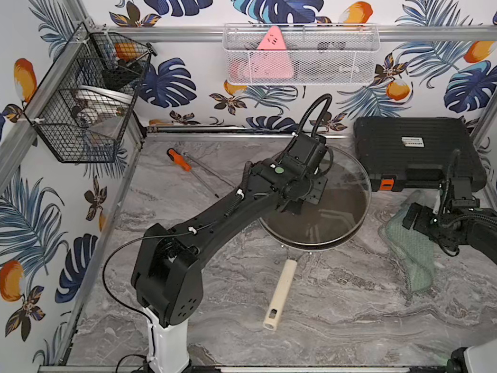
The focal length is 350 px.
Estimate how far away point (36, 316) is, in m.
0.775
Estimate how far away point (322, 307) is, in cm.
87.2
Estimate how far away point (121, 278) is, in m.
0.918
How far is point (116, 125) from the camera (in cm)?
82.3
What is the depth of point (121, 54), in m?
0.990
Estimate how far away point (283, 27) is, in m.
0.943
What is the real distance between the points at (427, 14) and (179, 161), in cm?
84.3
